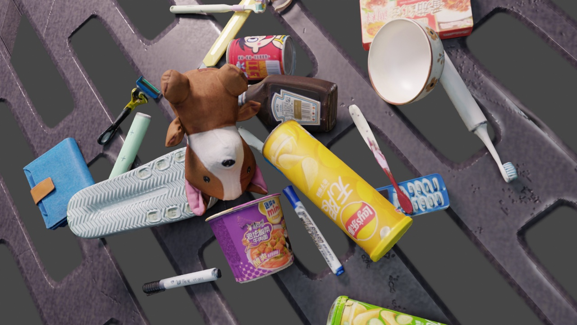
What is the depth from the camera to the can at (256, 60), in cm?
63.9
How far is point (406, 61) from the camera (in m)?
0.536
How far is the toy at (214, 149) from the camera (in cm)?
57.0
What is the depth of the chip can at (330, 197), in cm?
55.2
